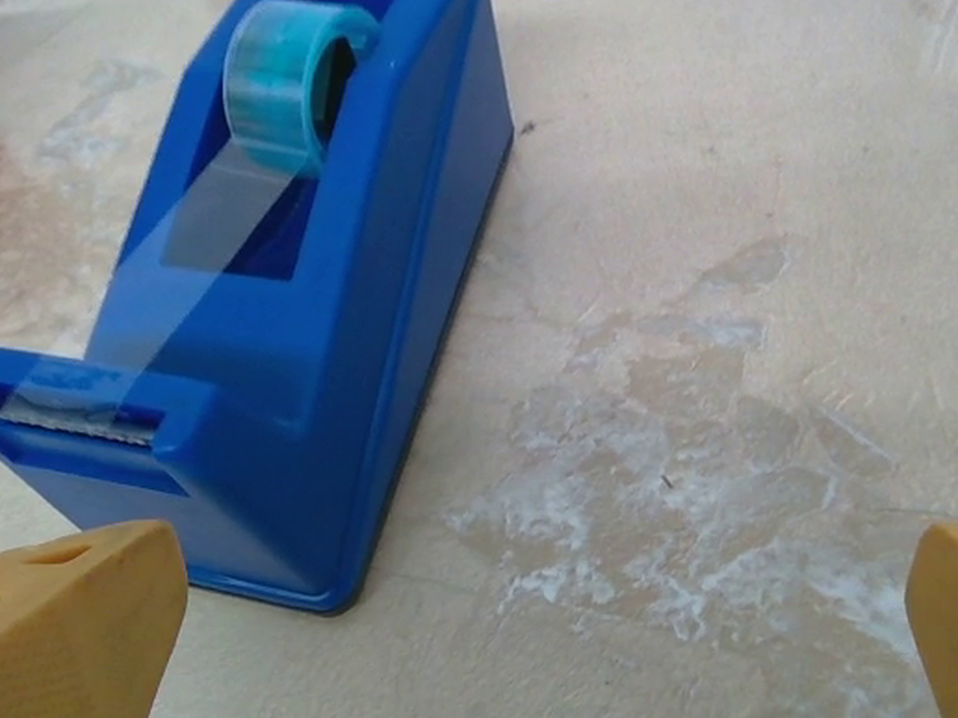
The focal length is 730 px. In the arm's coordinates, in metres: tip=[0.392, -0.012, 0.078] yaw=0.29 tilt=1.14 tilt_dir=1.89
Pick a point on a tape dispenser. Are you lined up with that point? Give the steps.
Tape dispenser: pixel (322, 262)
Where the gripper would land if it went straight down: (567, 670)
Gap right in the image ≈ -0.045 m
Gap up in the image ≈ 0.060 m
Image right, in the arm's axes = (cos(yaw), sin(yaw)) = (cos(0.29), sin(0.29)) = (0.958, 0.286)
Image up, in the arm's axes = (-sin(yaw), cos(yaw)) = (-0.286, 0.958)
Move = gap right * image right + gap up * image up = -0.045 * (0.958, 0.286) + 0.060 * (-0.286, 0.958) = (-0.060, 0.045) m
Target = tip + move = (0.392, -0.012) + (-0.060, 0.045) = (0.332, 0.033) m
Length of the move = sqrt((-0.060)^2 + 0.045^2) = 0.075 m
Lined up (within 0.02 m)? 0.075 >= 0.02, so no
